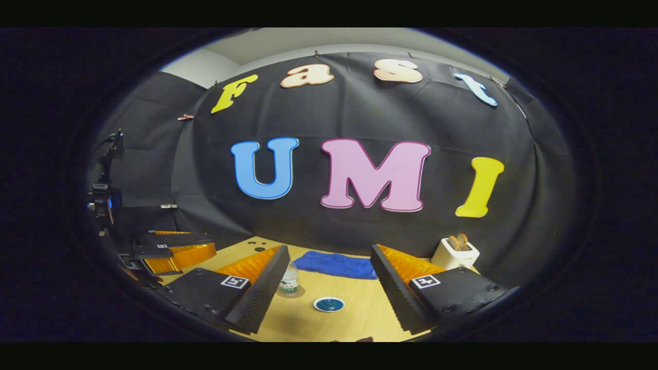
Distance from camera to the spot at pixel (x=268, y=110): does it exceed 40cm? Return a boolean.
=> true
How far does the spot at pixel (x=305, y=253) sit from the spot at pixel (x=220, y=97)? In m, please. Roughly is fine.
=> 1.24m
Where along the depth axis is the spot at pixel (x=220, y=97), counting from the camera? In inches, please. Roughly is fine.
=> 30in
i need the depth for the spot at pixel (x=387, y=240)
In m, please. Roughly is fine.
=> 0.61m
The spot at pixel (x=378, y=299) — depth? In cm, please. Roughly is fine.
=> 42cm
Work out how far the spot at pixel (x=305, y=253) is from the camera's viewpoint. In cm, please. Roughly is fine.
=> 71cm
